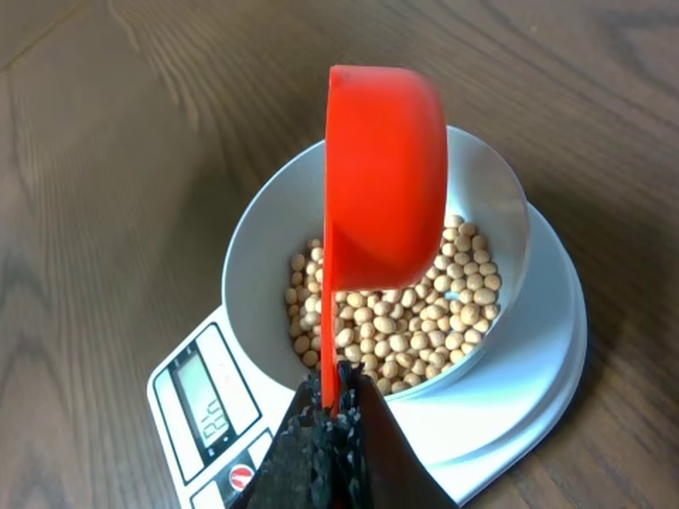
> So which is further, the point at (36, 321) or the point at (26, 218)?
The point at (26, 218)
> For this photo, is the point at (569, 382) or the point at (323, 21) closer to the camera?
The point at (569, 382)
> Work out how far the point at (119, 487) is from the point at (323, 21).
396 millimeters
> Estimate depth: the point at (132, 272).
347 millimeters
